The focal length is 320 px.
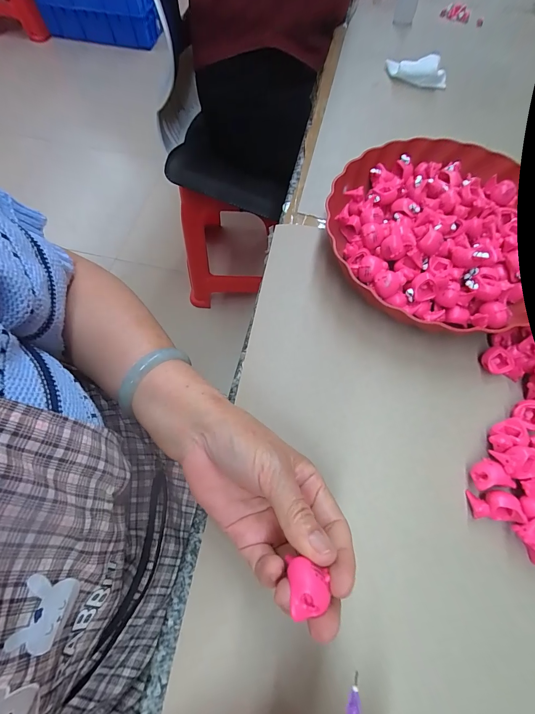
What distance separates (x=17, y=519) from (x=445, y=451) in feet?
0.990

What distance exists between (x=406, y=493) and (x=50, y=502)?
0.817 feet

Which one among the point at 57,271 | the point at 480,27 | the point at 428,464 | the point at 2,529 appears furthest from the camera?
the point at 480,27

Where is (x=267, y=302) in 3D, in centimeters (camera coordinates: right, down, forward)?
(0.0, -5.8, 33.3)

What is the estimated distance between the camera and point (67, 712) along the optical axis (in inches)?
9.83

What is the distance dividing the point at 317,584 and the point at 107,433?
155mm

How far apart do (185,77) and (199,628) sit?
1.076 metres

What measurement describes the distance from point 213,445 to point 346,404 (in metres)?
0.138

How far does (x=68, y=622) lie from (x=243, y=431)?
145 mm

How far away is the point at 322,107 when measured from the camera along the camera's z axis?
47.4 centimetres

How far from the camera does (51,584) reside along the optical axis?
0.169 metres

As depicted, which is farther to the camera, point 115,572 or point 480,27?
point 480,27

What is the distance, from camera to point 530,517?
233 millimetres

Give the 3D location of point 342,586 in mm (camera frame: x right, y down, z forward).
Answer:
(38, 115, 159)

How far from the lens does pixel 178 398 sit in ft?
0.754

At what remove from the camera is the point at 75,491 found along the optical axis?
0.599 ft

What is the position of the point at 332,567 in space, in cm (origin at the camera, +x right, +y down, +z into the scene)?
(3.4, 11.0, 16.6)

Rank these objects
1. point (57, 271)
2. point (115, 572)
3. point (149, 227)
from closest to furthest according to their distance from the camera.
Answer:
point (115, 572)
point (57, 271)
point (149, 227)

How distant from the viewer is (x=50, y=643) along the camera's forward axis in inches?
6.57

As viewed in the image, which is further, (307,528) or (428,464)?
(428,464)

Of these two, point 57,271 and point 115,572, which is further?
point 57,271

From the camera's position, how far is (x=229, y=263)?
1.632 meters

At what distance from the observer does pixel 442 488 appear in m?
0.262
